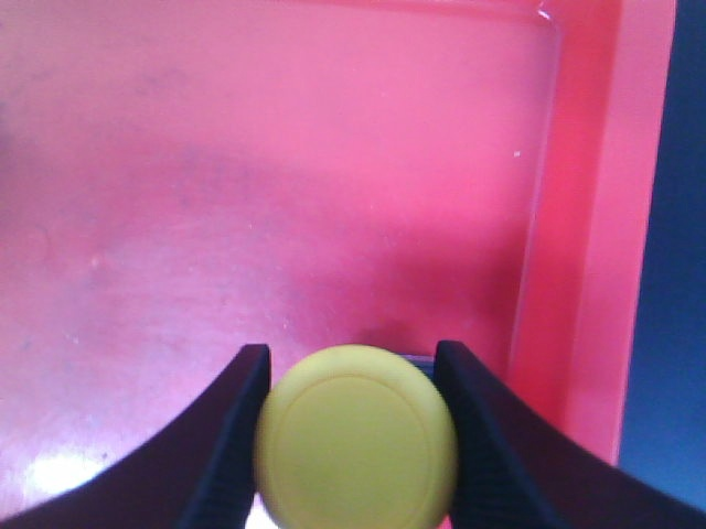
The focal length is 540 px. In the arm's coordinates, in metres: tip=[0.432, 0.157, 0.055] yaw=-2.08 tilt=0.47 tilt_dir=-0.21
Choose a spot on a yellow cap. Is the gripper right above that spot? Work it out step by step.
Yellow cap: pixel (356, 435)
Spot straight below the gripper: (353, 383)
Error right in the image ~ 0.003 m
Error up in the image ~ -0.007 m
Image right, in the arm's axes = (cos(yaw), sin(yaw)) = (cos(-2.08), sin(-2.08)) = (-0.487, -0.873)
Image up, in the arm's axes = (-sin(yaw), cos(yaw)) = (0.873, -0.487)
Move = error right * image right + error up * image up = 0.003 * (-0.487, -0.873) + (-0.007) * (0.873, -0.487) = (-0.008, 0.001) m
Goal = tip + move = (0.432, 0.157) + (-0.008, 0.001) = (0.424, 0.158) m
Length of the move = sqrt((-0.008)**2 + 0.001**2) = 0.008 m
Lined up (within 0.02 m)? 0.008 < 0.02, so yes
